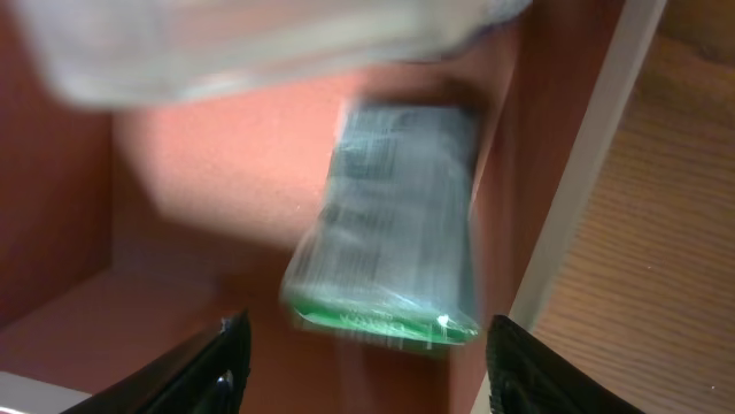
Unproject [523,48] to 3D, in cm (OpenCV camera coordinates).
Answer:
(6.6, -6.5, 15.4)

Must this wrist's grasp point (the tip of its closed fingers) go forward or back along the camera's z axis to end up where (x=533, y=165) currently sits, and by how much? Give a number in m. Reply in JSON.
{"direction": "forward", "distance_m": 0.019}

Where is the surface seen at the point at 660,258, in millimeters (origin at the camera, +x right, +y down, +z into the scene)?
(142, 25, 177)

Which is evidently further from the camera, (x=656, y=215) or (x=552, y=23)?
(x=656, y=215)

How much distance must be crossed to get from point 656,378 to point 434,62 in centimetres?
20.0

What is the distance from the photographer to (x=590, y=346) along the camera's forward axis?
0.194 metres

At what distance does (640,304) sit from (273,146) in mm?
198

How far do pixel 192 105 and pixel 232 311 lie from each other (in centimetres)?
11.1

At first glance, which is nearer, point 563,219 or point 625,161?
point 563,219

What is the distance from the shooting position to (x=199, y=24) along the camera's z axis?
0.551 feet

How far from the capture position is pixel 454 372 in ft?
0.525

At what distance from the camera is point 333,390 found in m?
0.171

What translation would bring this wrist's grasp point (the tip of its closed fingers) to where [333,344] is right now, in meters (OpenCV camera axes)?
(-0.016, 0.039, 0.102)

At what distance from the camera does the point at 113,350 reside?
162 millimetres

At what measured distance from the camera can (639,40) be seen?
0.081 meters

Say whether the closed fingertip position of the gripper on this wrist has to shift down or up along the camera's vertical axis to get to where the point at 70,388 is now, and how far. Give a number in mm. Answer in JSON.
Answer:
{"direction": "down", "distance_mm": 35}

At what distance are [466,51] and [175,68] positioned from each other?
0.441ft

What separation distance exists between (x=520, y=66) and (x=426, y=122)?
0.046 m

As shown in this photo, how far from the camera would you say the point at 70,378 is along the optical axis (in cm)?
14.3

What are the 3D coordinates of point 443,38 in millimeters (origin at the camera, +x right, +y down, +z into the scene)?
(34, -71, 158)

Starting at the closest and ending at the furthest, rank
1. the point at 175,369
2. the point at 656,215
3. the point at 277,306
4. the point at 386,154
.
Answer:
1. the point at 175,369
2. the point at 386,154
3. the point at 656,215
4. the point at 277,306

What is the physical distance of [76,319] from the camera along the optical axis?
169mm

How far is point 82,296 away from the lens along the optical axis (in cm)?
18.3

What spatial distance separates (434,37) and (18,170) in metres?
0.176

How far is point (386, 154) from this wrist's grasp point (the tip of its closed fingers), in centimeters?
7.7

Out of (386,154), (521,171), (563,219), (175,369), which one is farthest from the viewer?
(386,154)

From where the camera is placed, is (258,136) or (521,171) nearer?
(521,171)
